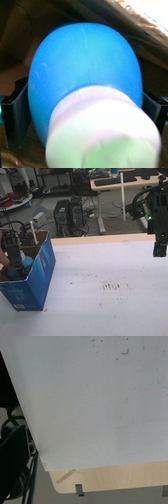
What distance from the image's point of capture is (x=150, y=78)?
0.142m

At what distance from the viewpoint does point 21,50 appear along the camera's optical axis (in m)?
0.207

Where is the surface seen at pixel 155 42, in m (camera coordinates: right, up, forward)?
(0.031, 0.018, 0.070)

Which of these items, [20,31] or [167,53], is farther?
[20,31]

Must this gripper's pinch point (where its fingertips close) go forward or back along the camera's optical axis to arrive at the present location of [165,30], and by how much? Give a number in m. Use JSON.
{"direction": "back", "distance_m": 0.052}

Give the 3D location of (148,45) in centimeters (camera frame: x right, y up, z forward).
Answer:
(3.2, 2.0, 8.1)

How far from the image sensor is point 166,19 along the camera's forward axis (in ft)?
0.766

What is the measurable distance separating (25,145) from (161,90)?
0.367 feet

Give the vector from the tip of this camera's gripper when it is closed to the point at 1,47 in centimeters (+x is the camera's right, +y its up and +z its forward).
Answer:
(-11.0, 5.9, 8.5)

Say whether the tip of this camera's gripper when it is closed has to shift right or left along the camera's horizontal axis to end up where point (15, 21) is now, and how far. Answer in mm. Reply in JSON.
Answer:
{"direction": "left", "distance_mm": 85}

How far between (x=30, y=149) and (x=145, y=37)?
81 millimetres

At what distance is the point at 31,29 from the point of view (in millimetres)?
199

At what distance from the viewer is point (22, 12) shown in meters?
0.189

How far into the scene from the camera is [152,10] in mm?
224

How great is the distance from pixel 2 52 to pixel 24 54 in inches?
1.18

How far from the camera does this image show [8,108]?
69 mm

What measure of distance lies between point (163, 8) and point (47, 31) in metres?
0.164

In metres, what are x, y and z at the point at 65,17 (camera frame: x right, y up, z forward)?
(-0.025, 0.089, 0.199)

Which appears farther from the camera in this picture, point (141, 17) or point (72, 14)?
point (72, 14)

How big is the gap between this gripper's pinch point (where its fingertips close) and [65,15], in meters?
0.130

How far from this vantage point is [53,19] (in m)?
0.199

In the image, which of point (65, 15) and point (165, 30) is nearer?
point (165, 30)

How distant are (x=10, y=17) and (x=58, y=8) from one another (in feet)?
0.209

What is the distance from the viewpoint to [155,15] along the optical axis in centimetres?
22.8
